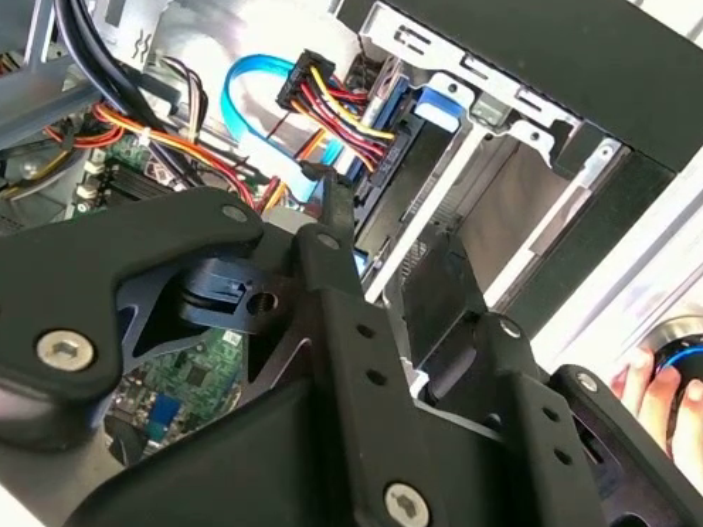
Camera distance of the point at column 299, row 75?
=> 21.5 centimetres
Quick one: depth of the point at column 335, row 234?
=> 12.4 centimetres
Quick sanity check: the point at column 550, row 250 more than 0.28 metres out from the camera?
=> no
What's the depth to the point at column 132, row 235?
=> 9.1 centimetres
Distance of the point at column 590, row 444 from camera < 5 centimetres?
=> no
